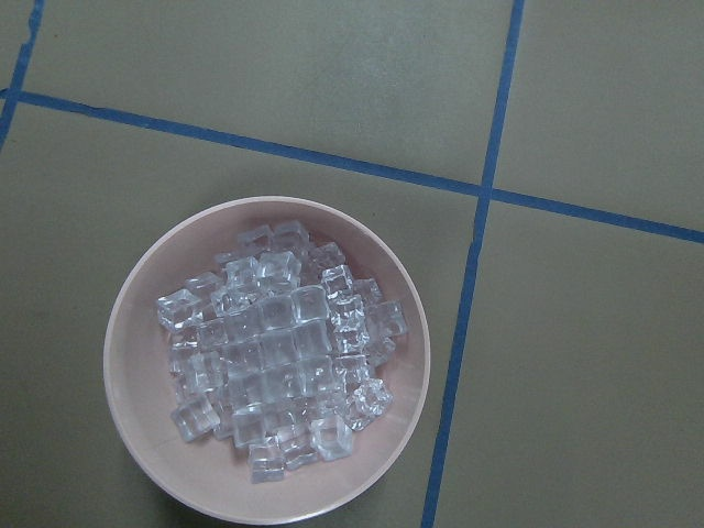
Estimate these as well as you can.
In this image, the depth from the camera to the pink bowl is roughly 0.34 m.
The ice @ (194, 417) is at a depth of 0.36 m.
